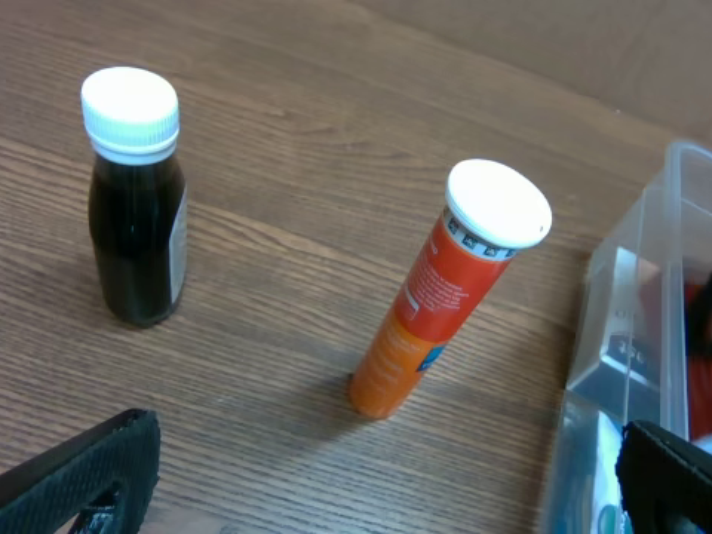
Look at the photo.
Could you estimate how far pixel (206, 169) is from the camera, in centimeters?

31.1 cm.

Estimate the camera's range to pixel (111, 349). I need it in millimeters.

223 mm.

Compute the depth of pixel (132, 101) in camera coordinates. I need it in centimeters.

16.3 cm.

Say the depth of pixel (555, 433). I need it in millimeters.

253 mm.

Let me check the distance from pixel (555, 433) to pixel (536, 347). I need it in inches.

2.1 in.

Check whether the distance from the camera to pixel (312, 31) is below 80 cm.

Yep.

